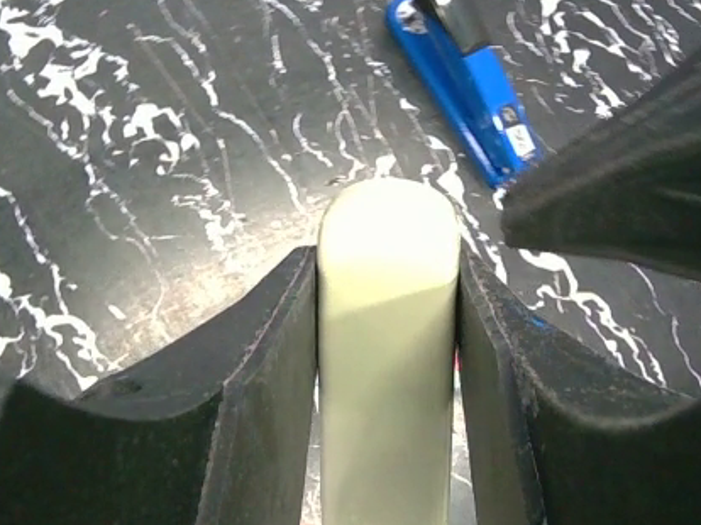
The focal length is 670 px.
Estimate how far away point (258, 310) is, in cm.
10.4
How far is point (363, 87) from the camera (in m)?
0.452
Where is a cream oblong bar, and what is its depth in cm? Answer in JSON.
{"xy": [391, 236], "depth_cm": 12.6}
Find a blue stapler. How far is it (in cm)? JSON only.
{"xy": [432, 19], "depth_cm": 43.4}
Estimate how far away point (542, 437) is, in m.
0.066
